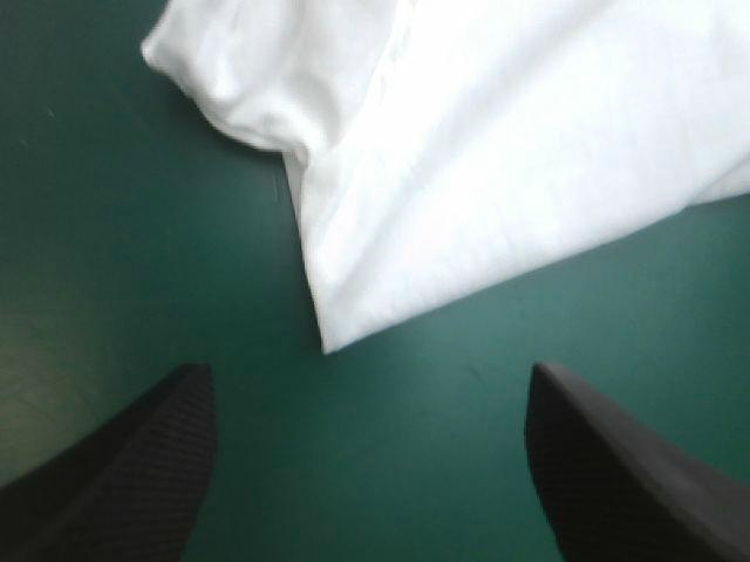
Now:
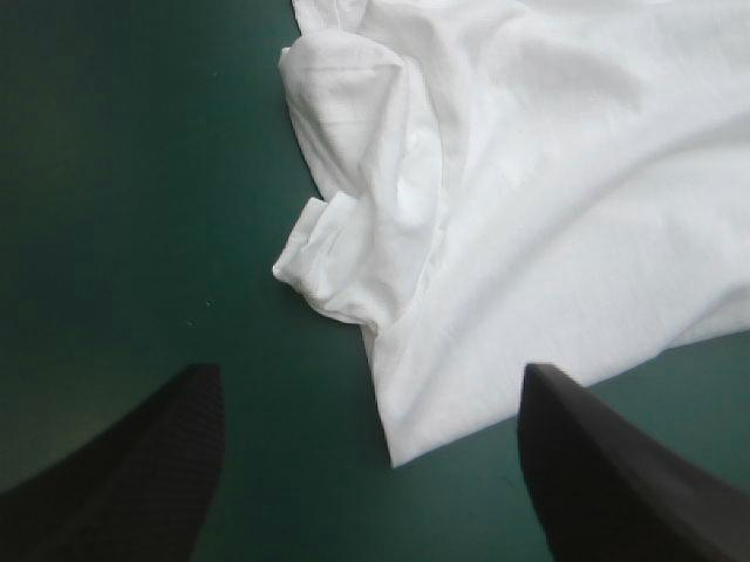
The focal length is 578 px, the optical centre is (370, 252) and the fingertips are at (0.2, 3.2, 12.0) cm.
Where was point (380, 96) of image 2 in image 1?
out of view
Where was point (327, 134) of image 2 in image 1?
out of view
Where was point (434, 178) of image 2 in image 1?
out of view
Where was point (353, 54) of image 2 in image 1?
out of view
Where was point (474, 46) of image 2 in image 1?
out of view
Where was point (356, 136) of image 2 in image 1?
out of view
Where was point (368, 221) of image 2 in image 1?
out of view
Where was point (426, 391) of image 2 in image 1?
[373, 250]
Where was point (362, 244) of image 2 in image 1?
[287, 15]
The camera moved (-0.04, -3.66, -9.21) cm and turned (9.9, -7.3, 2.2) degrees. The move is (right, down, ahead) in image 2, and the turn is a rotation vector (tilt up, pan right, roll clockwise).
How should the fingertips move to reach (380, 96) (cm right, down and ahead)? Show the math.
In image 1: out of view, so can't triangulate
Depth by eye ≈ 30.6 cm
Right of the camera = (x − centre x) × depth / focal length = (380 − 370) × 30.6 / 578 = 0.5 cm
Down from the camera = (y − centre y) × depth / focal length = (96 − 252) × 30.6 / 578 = -8.3 cm
Offset = (right, down, depth) − fingertips = (0.5, -8.3, 30.6) − (0.2, 3.2, 12.0) = (0.3, -11.5, 18.6) cm
Would the fingertips close on that exact spot? no
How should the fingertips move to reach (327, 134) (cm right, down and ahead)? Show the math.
In image 1: out of view, so can't triangulate
Depth by eye ≈ 30.3 cm
Right of the camera = (x − centre x) × depth / focal length = (327 − 370) × 30.3 / 578 = -2.3 cm
Down from the camera = (y − centre y) × depth / focal length = (134 − 252) × 30.3 / 578 = -6.2 cm
Offset = (right, down, depth) − fingertips = (-2.3, -6.2, 30.3) − (0.2, 3.2, 12.0) = (-2.5, -9.4, 18.3) cm
Would the fingertips close on that exact spot? no
